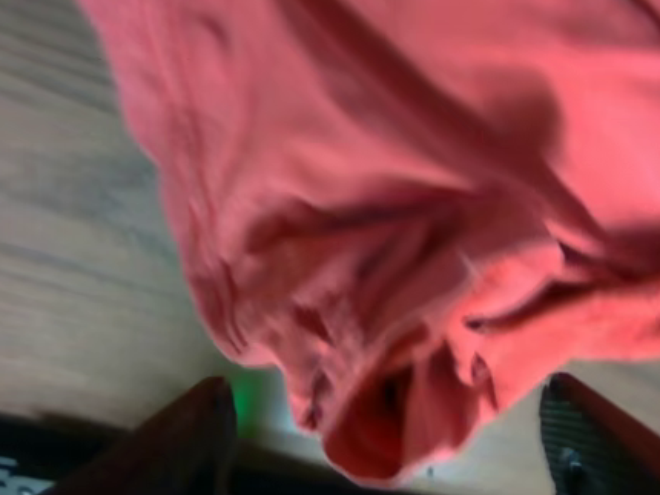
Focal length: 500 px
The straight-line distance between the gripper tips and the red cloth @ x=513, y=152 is 101 millimetres.
